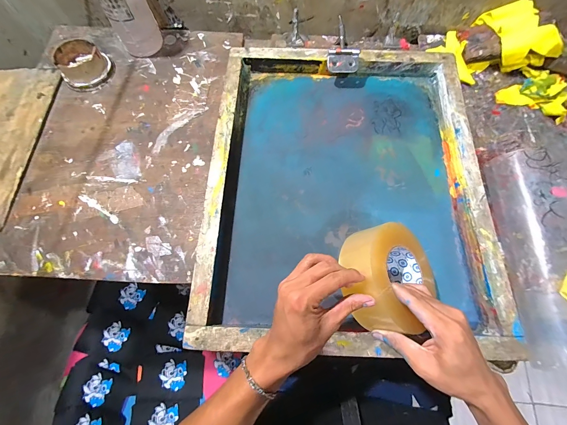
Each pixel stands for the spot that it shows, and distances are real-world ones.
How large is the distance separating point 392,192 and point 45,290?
3.384 ft

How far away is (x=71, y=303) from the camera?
35.76 inches

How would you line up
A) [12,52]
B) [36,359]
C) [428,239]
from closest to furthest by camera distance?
1. [428,239]
2. [12,52]
3. [36,359]

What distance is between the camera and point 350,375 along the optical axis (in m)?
0.426

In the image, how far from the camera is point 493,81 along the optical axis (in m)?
0.558

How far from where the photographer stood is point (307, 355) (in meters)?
0.278

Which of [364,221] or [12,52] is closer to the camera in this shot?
[364,221]

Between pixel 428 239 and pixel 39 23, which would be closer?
pixel 428 239

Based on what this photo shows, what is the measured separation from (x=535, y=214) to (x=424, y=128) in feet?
0.757

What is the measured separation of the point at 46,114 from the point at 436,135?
0.771 metres

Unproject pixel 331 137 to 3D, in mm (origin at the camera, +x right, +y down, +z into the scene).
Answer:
(91, -145, 510)

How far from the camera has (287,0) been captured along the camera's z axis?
58.3cm

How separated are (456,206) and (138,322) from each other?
42.87 inches

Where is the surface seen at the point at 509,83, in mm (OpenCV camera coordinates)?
(470, -268, 554)

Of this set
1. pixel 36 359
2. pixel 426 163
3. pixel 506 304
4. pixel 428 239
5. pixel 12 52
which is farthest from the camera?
pixel 36 359

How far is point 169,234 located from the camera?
447 millimetres

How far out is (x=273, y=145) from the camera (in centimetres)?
50.2

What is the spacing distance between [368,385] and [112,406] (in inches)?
36.58

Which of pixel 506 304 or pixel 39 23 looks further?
pixel 39 23

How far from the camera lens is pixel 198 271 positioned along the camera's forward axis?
1.273ft

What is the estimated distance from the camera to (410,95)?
0.544m

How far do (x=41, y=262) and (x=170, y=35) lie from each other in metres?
0.528

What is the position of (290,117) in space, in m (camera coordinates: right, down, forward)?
(0.014, -0.186, 0.524)
